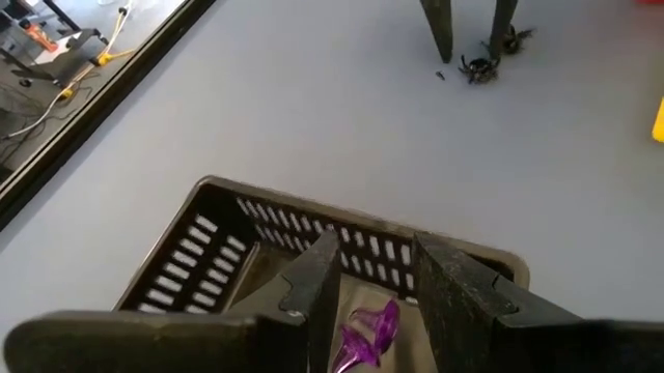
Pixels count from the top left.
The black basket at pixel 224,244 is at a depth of 18.9 cm.
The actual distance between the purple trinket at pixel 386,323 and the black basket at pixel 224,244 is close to 9.8 cm.
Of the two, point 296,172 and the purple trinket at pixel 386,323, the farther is point 296,172.
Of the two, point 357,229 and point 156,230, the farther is point 156,230.
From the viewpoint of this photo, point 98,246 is 25.5 cm away.
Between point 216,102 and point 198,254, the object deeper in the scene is point 216,102.
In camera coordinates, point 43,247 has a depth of 27.4 cm.
